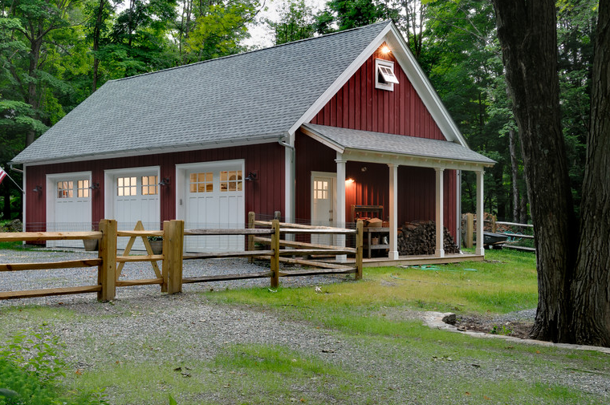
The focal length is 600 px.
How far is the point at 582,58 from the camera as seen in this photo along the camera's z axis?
2506 centimetres

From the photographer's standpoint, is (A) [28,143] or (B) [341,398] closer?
(B) [341,398]

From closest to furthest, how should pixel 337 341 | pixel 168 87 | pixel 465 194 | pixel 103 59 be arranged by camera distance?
pixel 337 341 < pixel 168 87 < pixel 103 59 < pixel 465 194

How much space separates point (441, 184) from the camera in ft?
50.7

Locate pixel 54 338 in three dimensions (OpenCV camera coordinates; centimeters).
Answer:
(-229, 124, 551)

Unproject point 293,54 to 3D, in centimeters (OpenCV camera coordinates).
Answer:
(-34, -431, 1746)

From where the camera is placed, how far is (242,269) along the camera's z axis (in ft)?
41.1

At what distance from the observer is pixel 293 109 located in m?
14.1

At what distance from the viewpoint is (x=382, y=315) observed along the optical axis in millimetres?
8130

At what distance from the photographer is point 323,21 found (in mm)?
31044

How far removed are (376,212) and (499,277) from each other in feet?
12.2

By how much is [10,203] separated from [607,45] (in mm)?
34426

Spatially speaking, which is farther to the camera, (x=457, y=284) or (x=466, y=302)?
(x=457, y=284)

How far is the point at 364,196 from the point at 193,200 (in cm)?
454

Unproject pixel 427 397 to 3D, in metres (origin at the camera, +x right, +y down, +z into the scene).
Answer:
(0.88, 1.40, 4.40)

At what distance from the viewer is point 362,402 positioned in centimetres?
423

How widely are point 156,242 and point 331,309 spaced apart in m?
2.94

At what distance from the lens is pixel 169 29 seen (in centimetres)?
3275

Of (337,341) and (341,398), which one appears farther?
(337,341)

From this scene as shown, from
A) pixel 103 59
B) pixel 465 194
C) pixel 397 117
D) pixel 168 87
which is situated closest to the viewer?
pixel 397 117

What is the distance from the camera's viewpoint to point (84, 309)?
745 centimetres

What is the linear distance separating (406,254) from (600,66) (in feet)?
31.6

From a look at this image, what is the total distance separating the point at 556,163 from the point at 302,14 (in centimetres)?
2669
